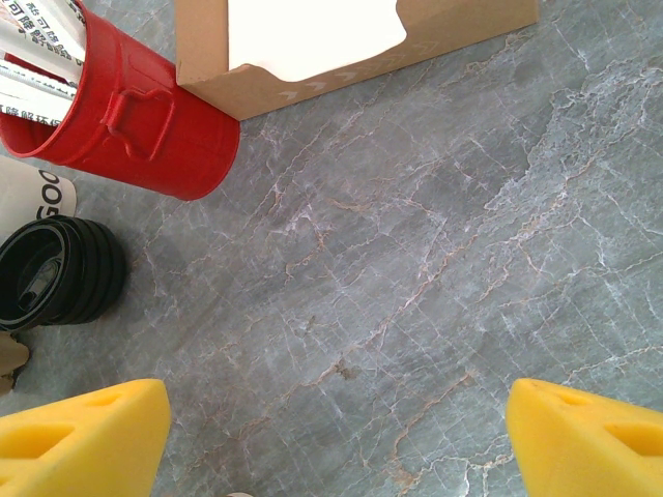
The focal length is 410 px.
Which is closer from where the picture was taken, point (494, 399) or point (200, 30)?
point (494, 399)

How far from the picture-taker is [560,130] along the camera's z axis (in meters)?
0.20

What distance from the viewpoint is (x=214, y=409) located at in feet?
0.93

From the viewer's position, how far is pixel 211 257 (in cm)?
30.2

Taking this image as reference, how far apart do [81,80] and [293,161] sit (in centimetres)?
12.7

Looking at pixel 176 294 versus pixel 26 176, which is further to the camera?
pixel 26 176

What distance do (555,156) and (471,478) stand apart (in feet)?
0.54

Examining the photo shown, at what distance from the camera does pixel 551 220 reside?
19.6cm

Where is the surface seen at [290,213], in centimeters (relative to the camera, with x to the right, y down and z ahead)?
(-3.0, -2.1, 27.2)

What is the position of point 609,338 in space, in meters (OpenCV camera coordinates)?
(0.122, 0.042, 0.179)

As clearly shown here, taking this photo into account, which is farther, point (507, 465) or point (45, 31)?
point (45, 31)

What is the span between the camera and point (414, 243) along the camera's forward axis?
0.23 meters

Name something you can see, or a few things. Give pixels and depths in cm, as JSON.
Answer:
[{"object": "box", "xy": [311, 63], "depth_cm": 26.3}, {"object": "bucket", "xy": [136, 114], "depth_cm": 22.7}]

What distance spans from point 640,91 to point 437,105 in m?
0.10

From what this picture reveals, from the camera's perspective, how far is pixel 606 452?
61 millimetres

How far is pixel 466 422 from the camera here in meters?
0.20

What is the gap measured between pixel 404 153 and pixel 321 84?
0.07 meters

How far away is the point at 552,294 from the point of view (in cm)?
19.2
